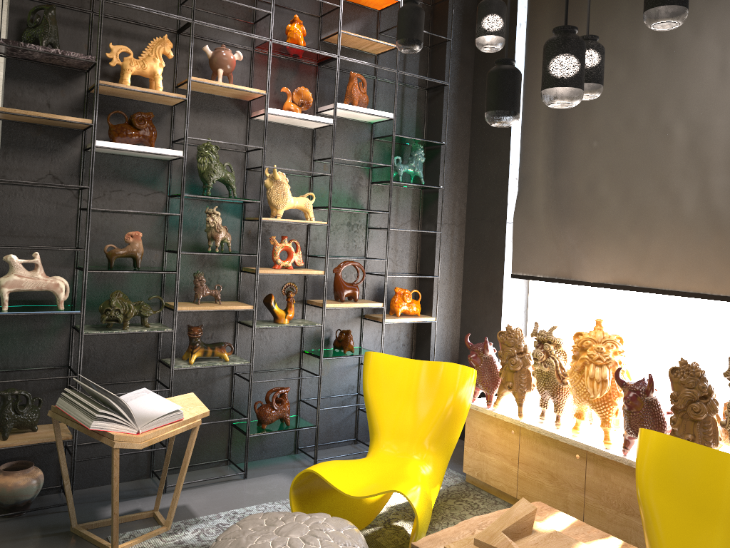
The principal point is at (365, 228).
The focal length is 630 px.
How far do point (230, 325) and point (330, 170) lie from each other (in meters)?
1.22

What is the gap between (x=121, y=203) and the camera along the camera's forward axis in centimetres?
373

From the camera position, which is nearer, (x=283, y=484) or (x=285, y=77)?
(x=283, y=484)

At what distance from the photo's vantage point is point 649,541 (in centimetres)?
220

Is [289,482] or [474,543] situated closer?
[474,543]

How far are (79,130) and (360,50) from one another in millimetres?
2053

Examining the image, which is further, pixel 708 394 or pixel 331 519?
pixel 708 394

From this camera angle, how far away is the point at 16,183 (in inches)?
134

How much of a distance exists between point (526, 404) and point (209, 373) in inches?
80.3

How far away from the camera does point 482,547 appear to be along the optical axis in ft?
8.23

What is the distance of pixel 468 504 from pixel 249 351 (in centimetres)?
167

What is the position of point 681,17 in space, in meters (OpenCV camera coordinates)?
(13.00, -8.66, 25.92)

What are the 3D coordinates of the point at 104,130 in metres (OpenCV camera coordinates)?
(-1.52, -0.57, 3.67)

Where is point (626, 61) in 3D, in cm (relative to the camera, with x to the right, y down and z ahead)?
(162, -103, 391)

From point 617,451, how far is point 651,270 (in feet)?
3.62

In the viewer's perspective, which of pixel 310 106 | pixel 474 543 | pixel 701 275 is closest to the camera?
pixel 474 543

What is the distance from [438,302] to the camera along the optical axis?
4.76 meters

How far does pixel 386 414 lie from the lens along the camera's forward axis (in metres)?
3.44

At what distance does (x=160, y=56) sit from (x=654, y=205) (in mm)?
3019

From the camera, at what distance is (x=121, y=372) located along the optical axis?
12.3 feet

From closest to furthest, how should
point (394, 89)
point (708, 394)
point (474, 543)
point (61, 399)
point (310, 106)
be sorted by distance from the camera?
1. point (474, 543)
2. point (708, 394)
3. point (61, 399)
4. point (310, 106)
5. point (394, 89)

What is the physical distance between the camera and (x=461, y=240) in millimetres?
5007

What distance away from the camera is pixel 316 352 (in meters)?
4.36
